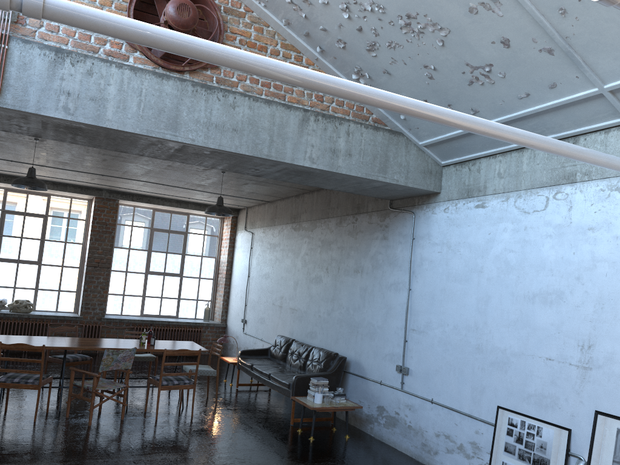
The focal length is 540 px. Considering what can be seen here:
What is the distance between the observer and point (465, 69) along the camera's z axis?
5238mm

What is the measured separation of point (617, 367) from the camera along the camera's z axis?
4624 mm

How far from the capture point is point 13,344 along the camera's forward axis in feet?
22.8

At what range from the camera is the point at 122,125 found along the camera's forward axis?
5272 mm

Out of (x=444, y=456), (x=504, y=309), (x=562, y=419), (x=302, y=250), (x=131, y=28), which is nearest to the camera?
(x=131, y=28)

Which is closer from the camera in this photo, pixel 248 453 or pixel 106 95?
pixel 106 95

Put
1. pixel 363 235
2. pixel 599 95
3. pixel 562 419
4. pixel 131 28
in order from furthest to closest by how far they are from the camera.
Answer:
pixel 363 235 → pixel 562 419 → pixel 599 95 → pixel 131 28

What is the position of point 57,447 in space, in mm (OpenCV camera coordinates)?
(-2856, 2432, 6067)

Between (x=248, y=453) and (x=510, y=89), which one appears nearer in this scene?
(x=510, y=89)

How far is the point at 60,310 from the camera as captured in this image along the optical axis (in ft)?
43.3

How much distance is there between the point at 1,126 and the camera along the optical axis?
18.2 ft

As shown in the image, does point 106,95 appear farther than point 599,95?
Yes

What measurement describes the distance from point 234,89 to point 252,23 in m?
0.80

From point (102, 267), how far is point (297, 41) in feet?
29.2

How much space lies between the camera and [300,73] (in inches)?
102

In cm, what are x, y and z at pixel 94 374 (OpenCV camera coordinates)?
(-283, 186, 704)

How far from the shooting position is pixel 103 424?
7.09 metres

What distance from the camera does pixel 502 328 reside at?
5818mm

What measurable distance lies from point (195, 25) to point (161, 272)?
9797mm

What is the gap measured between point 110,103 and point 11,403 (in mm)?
5042

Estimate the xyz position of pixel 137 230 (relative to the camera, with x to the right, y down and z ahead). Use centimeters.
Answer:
(-454, -6, 1409)

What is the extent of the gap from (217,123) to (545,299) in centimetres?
382

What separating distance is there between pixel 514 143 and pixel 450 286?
3.61 meters
